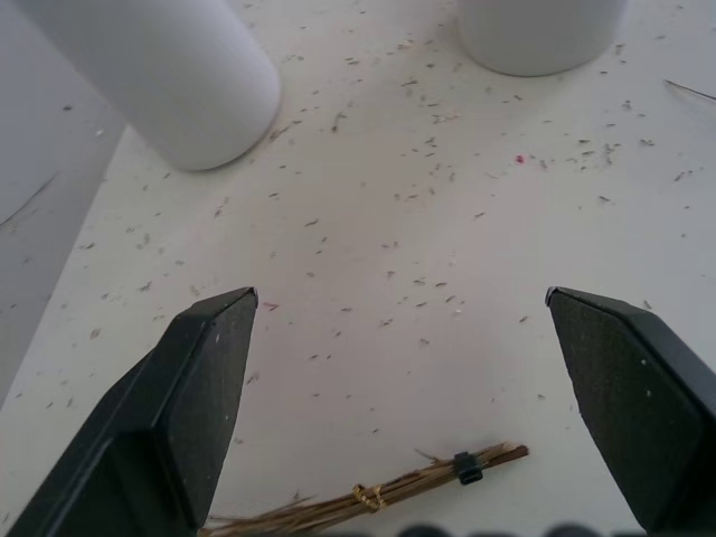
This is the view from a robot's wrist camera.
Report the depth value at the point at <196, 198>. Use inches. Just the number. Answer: 9.6
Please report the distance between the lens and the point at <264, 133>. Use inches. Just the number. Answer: 9.6
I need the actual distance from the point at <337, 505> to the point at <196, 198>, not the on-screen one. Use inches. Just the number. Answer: 6.8
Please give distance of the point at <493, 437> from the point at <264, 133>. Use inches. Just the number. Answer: 7.5
